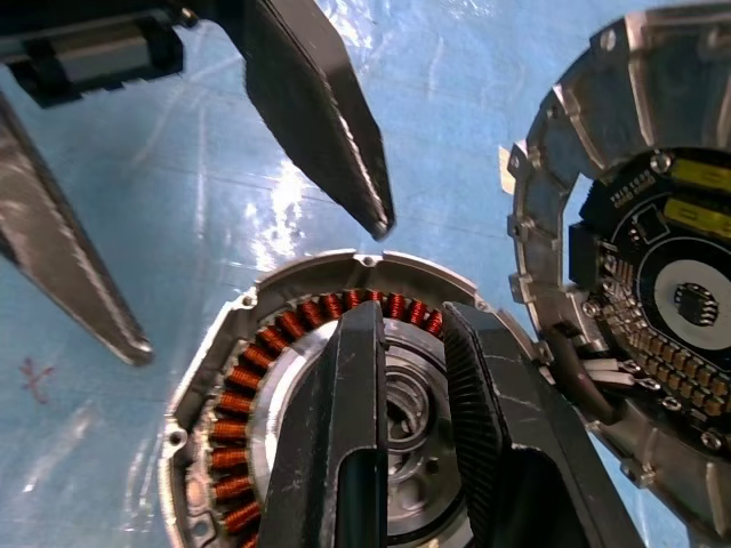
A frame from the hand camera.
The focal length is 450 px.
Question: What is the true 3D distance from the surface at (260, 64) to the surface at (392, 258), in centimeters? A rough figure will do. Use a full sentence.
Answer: The surface at (260, 64) and the surface at (392, 258) sit about 6 cm from each other.

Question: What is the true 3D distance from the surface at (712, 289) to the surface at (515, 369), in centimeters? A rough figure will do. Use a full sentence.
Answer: The surface at (712, 289) and the surface at (515, 369) sit about 4 cm from each other.

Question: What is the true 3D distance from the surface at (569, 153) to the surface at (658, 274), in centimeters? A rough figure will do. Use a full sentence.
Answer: The surface at (569, 153) and the surface at (658, 274) sit about 3 cm from each other.

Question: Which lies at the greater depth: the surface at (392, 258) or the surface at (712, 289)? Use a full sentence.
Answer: Of the surface at (392, 258) and the surface at (712, 289), the camera is farther from the surface at (392, 258).

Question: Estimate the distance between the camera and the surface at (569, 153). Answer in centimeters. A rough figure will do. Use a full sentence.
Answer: The surface at (569, 153) appears at a camera distance of 9 cm.

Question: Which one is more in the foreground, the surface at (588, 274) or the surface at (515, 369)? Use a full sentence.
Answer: In the depth comparison of the surface at (588, 274) and the surface at (515, 369), the closer one is the surface at (515, 369).

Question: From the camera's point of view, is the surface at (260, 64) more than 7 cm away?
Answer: Yes.

